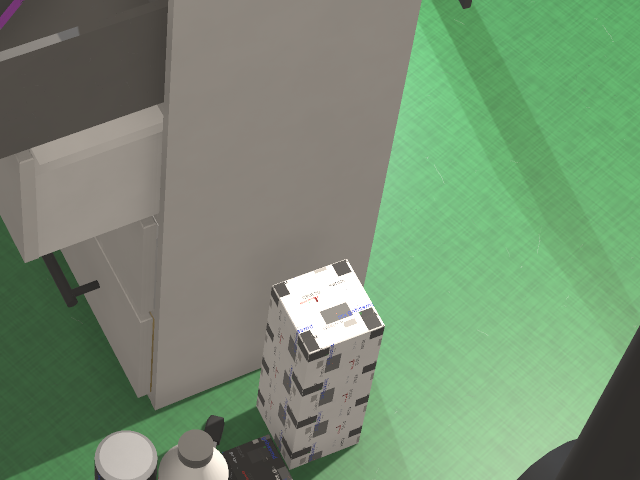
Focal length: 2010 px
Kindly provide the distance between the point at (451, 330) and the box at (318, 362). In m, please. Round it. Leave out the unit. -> 0.3
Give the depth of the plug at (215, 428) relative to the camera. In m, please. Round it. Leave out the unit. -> 1.9
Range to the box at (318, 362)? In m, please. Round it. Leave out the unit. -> 1.7
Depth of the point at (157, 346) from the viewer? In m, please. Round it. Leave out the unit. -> 1.8
